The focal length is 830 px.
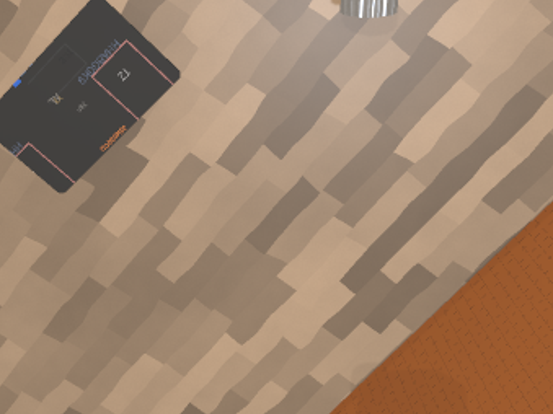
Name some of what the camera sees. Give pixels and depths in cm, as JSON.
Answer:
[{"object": "card", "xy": [80, 95], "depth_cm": 38.3}]

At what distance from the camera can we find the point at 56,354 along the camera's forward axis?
441mm

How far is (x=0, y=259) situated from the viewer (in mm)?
414

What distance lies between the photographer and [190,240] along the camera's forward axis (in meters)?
0.42

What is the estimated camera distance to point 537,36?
1.302 feet

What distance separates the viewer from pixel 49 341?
43.7 cm

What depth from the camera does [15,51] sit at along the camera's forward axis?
371mm

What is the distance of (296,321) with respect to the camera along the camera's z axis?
17.62 inches
